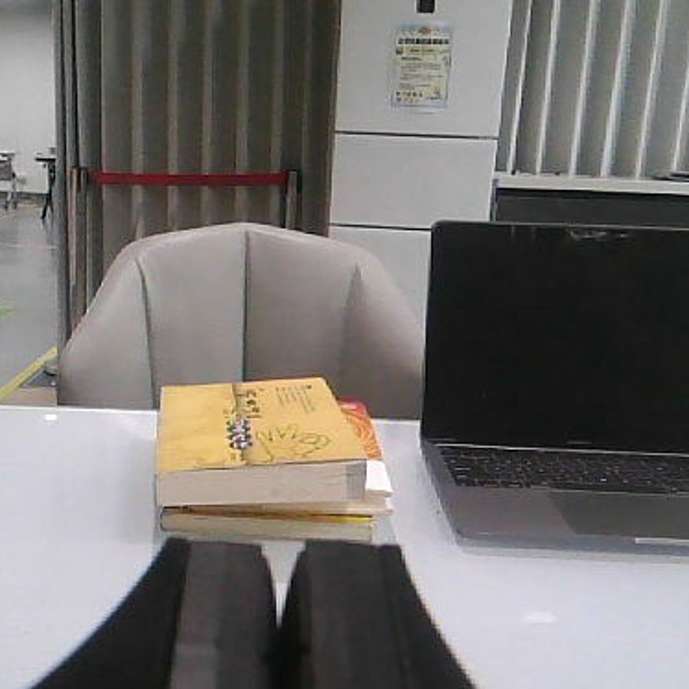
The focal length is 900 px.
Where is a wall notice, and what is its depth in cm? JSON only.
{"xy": [422, 67], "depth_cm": 302.2}
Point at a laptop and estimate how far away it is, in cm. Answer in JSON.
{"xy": [607, 389], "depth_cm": 83.5}
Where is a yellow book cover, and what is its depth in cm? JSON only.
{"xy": [255, 426], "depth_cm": 68.9}
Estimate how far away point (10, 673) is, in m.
0.480
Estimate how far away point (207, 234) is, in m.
1.201
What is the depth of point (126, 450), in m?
0.817
